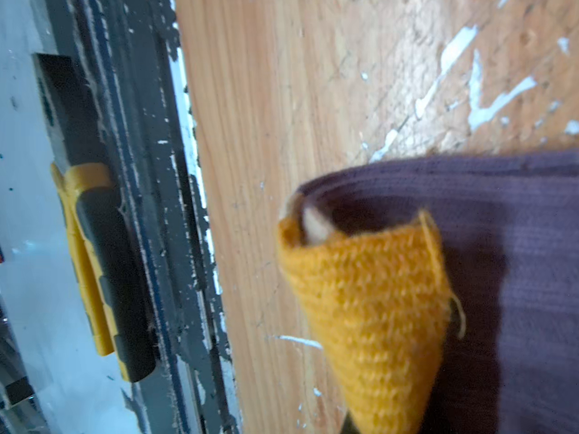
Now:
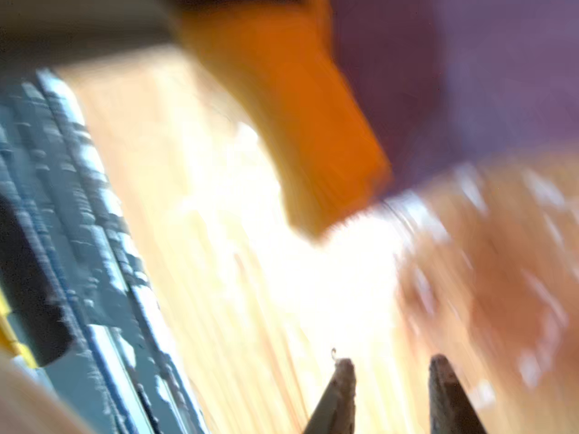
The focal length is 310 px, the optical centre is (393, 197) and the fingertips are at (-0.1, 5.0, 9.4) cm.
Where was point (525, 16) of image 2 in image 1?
out of view
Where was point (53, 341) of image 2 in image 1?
[145, 361]
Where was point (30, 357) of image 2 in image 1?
[126, 371]
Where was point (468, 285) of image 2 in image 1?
out of view
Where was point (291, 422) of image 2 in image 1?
out of view
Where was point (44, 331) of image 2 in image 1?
[140, 353]
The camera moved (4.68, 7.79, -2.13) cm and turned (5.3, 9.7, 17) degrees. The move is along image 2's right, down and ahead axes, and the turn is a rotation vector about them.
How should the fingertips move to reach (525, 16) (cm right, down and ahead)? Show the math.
Same point in image 1: out of view, so can't triangulate
Estimated depth ≈ 8.5 cm
Right of the camera ≈ 3.7 cm
Down from the camera ≈ -4.7 cm
From the fingertips = (right, down, depth) − fingertips = (3.7, -4.7, 8.5) − (-0.1, 5.0, 9.4) = (3.8, -9.7, -0.9) cm
Between the fingers? no
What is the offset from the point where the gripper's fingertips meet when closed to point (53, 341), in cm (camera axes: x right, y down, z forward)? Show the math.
Same point in image 1: (145, 361)
Lens distortion: small
Without the rotation = (145, 361) rotated by (-5.3, -9.7, -17) degrees = (104, 523)
Parallax in y = 523 − 341 = 182 px
Pixels from centre = 523 − 197 = 326 px
Depth = (focal length × move down − pixels from centre × move ahead) ÷ parallax = (310 × 7.79 − 326 × (-2.13)) ÷ 182 = (2414.9 − (-694.38)) ÷ 182 = 3109.28 ÷ 182 = 17.1 cm
Right of the camera ≈ -18.9 cm
Down from the camera ≈ 7.4 cm
From the fingertips = (right, down, depth) − fingertips = (-18.9, 7.4, 17.1) − (-0.1, 5.0, 9.4) = (-18.8, 2.4, 7.7) cm
Between the fingers? no
